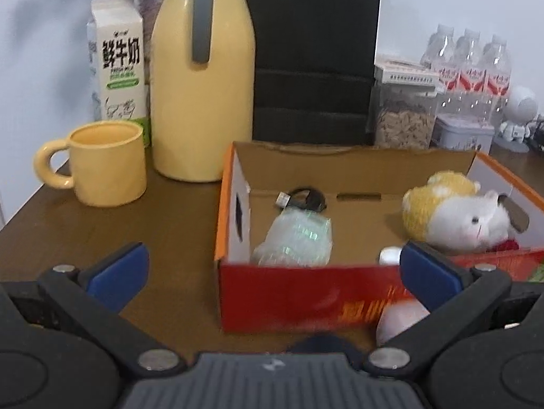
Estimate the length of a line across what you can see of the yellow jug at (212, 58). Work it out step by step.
Physical span ≈ 13.2 cm
Endpoints: (151, 56), (255, 60)
Span in pixels = √((255 - 151)² + (60 - 56)²) = 104 px
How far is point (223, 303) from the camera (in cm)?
25.8
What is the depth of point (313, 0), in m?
0.572
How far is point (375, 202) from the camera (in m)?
0.480
